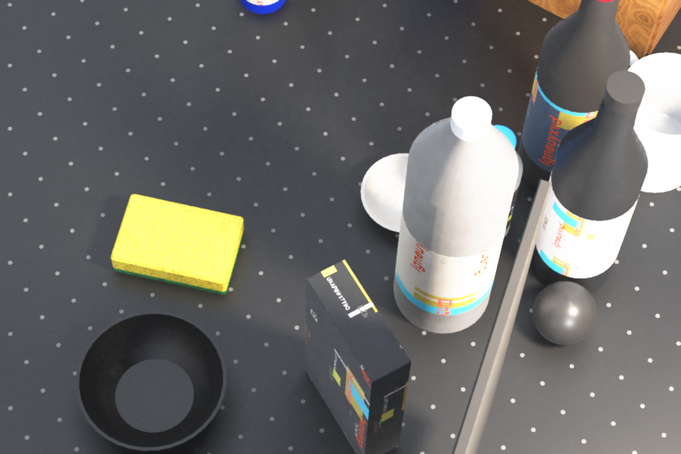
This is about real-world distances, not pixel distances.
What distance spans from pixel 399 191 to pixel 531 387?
22.6 cm

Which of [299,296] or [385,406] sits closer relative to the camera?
[385,406]

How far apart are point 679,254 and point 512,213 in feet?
0.536

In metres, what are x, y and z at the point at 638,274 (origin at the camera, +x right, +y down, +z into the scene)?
(0.274, 0.044, 1.584)

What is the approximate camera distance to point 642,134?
60.86 inches

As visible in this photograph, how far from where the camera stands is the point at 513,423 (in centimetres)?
151.6

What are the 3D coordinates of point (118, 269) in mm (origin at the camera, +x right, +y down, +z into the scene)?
(-202, 39, 1570)

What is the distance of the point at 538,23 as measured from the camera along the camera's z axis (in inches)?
67.26

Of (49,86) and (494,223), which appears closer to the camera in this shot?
(494,223)

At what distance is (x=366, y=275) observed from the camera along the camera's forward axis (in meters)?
1.578

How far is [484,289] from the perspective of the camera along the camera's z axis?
1502 millimetres

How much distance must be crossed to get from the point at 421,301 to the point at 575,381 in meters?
0.159

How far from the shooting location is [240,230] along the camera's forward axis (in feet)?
5.159

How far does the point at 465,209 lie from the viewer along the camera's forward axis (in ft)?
4.410

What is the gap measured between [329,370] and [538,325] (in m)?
0.204

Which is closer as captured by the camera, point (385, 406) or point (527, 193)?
point (385, 406)

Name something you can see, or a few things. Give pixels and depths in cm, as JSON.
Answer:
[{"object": "bottle", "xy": [453, 218], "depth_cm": 135.6}, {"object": "box", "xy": [355, 360], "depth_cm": 134.2}]

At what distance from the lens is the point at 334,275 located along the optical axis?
4.485 feet
